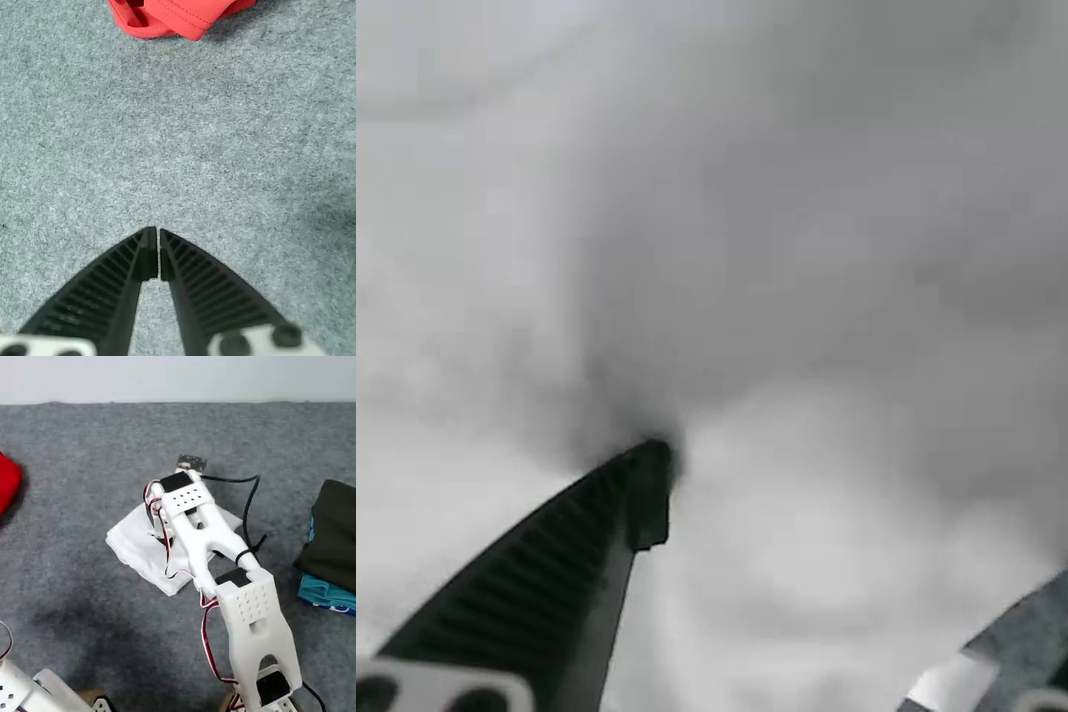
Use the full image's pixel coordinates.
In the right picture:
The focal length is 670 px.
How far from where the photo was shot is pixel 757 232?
0.109 meters

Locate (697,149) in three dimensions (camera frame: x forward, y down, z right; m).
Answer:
(0.104, -0.032, -0.002)

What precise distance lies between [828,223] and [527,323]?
54 millimetres

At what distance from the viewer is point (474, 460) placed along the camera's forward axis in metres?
0.129

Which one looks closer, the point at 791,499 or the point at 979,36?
the point at 979,36

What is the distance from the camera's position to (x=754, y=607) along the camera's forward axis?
0.142 metres

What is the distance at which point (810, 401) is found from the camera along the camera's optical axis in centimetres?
12.1

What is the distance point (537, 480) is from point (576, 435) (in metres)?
0.013

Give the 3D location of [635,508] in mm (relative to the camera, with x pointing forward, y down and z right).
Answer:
(116, 26, -13)

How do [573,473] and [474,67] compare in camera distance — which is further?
[573,473]

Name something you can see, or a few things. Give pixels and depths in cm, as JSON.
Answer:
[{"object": "white cloth", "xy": [791, 267], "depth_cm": 11.1}]

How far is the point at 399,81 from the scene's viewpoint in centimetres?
10.1

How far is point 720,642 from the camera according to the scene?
146mm

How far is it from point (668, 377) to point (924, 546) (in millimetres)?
62

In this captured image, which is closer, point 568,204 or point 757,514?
point 568,204

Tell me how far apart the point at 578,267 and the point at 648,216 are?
1.5 cm

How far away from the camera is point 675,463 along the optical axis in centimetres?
12.8

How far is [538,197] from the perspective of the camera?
108 mm
